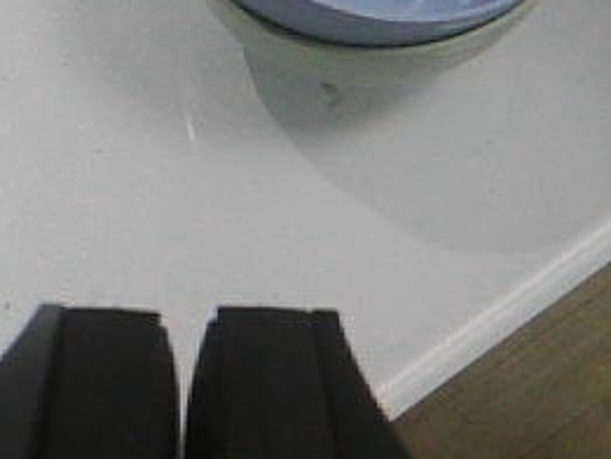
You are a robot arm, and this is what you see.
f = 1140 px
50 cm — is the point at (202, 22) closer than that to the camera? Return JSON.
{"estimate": true}
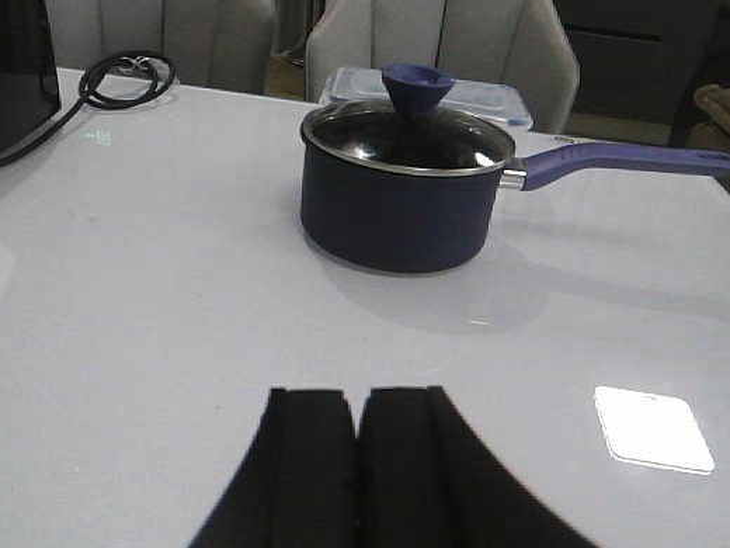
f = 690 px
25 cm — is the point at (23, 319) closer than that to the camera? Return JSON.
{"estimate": false}
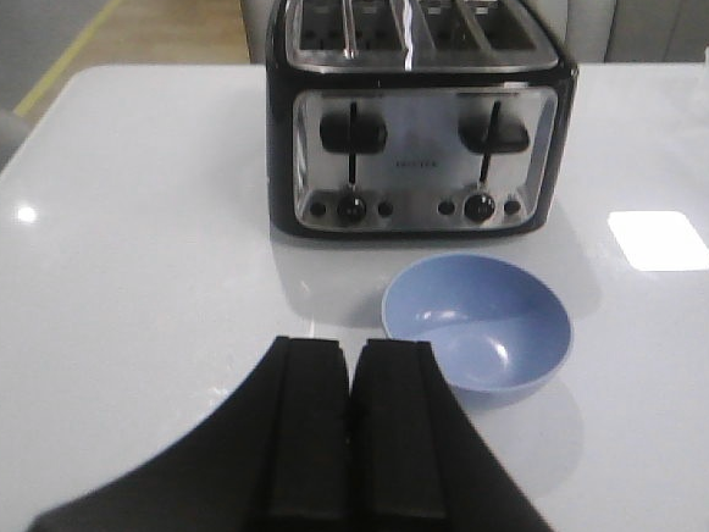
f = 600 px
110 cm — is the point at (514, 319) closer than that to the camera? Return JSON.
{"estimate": true}
